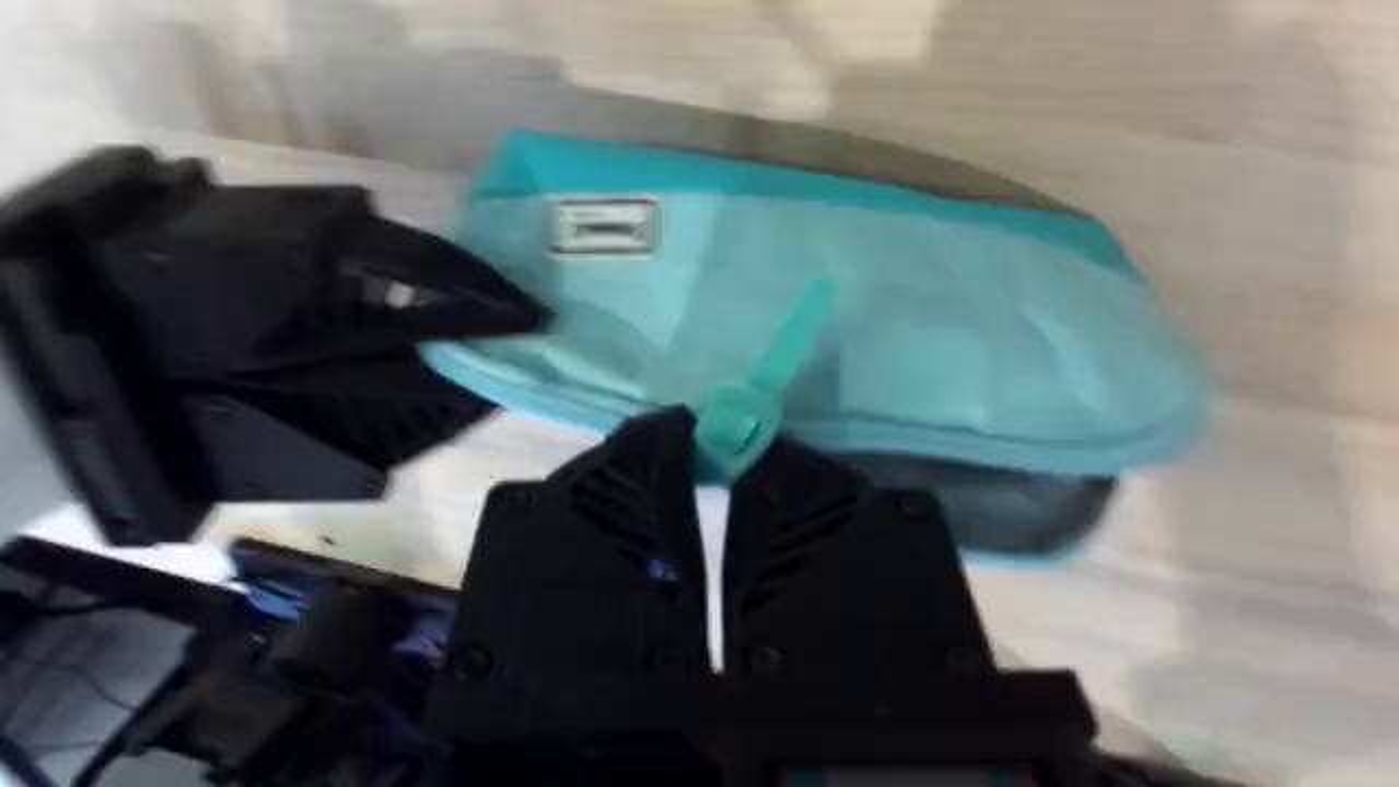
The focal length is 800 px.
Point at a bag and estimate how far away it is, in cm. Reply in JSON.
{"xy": [960, 329], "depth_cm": 21.9}
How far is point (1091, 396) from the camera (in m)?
0.216
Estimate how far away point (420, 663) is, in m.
0.546
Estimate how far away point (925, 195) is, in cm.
25.4
